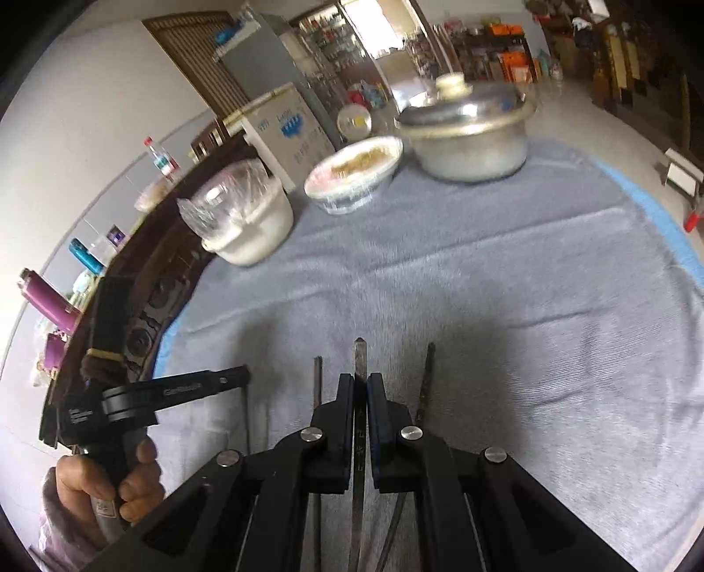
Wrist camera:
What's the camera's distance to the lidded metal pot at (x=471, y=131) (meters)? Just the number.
0.235
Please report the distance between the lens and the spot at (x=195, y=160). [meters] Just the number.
1.378
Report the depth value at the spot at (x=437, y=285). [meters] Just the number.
0.255
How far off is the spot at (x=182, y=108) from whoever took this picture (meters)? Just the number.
1.350
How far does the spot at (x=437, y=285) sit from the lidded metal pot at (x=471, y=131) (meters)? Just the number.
0.184
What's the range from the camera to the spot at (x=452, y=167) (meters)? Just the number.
0.304
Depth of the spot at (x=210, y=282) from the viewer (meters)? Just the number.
0.499
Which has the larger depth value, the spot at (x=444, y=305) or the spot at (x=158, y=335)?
spot at (x=158, y=335)
